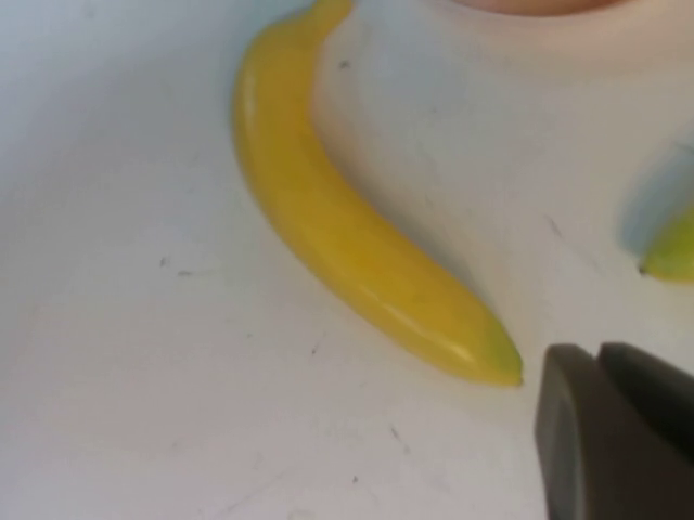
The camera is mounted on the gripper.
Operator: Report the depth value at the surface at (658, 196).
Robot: Looks like 29.5 cm.
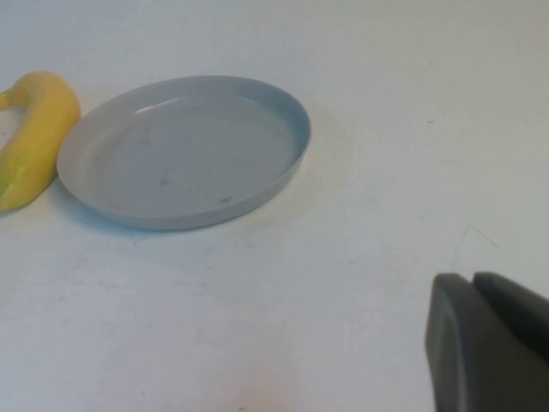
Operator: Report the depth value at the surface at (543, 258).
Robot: Looks like 30.5 cm.
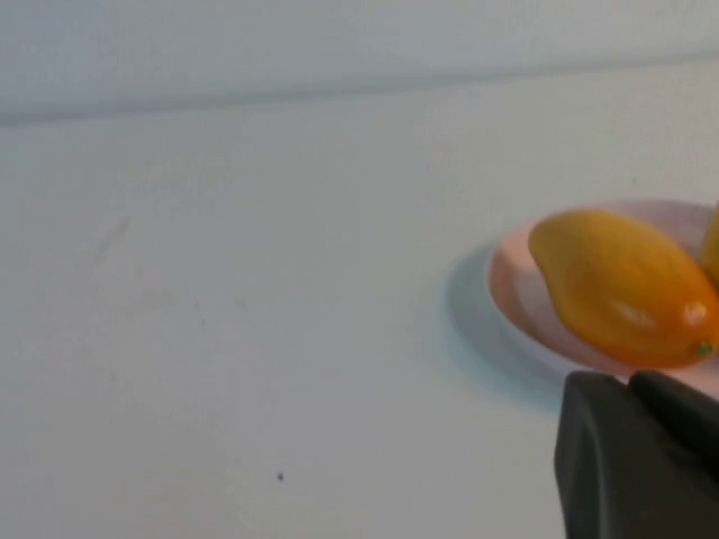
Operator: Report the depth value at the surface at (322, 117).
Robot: Looks like 72.2 cm.
